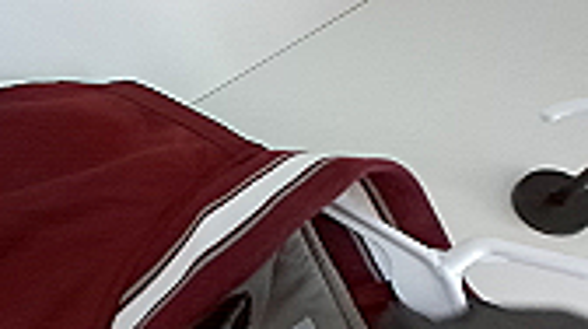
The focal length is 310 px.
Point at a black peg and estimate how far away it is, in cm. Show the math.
Pixel: (551, 190)
Endpoints: (549, 169), (549, 232)
Size in pixels = 232 - 169 = 63 px
Actual size: about 4.2 cm
Distance from the camera = focal length * actual size / size in pixels = 310 * 4.2 / 63 = 20.7 cm
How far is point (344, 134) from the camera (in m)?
0.256
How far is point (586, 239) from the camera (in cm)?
19.1
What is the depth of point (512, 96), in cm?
24.4
